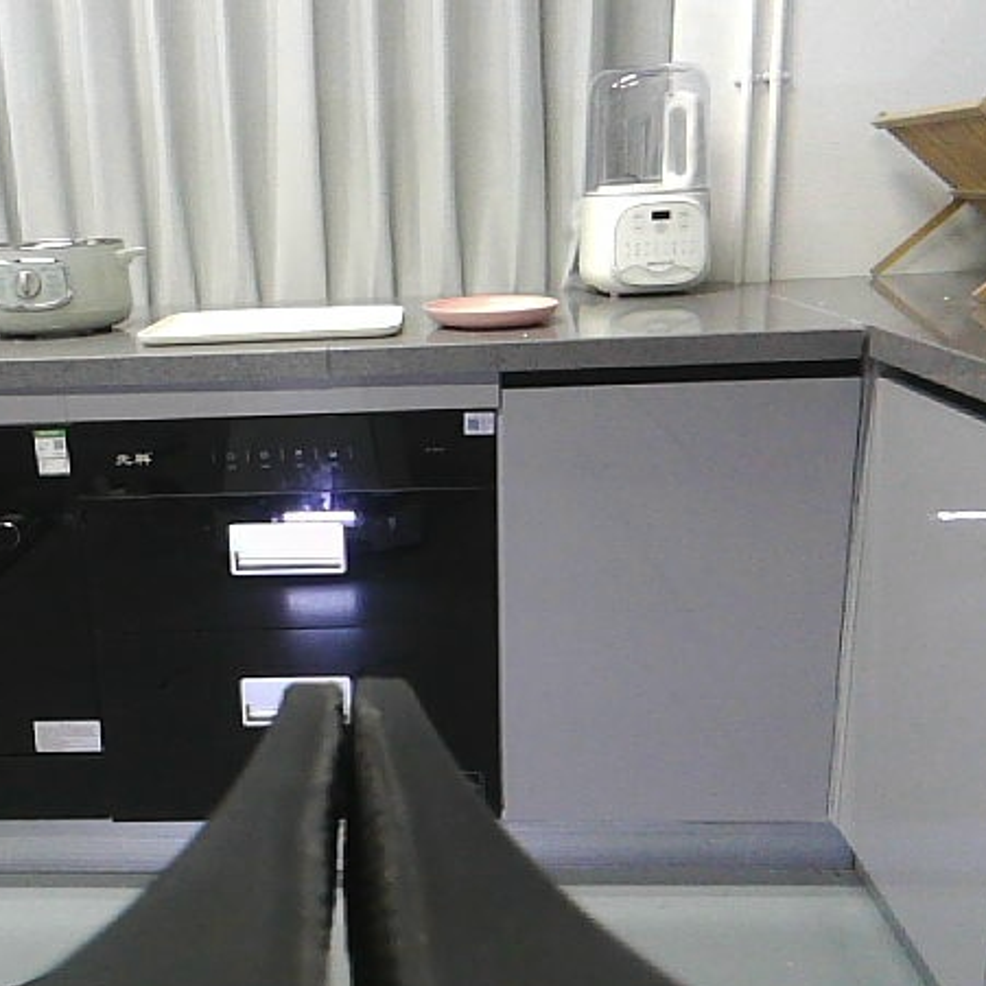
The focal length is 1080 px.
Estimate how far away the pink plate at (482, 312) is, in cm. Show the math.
Physical size ≈ 17.4 cm
Opposite edges: (427, 312), (552, 312)
Size in pixels = 552 - 427 = 125 px
Distance = focal length × physical size / size in pixels = 1080 × 17.4 / 125 = 150.3 cm
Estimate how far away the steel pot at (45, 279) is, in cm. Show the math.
Physical size ≈ 13.4 cm
Opposite edges: (45, 241), (45, 333)
Size in pixels = 333 - 241 = 92 px
Distance = focal length × physical size / size in pixels = 1080 × 13.4 / 92 = 157.3 cm
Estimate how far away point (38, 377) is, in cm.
146.1
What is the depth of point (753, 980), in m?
1.447
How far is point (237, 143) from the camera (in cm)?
194.9
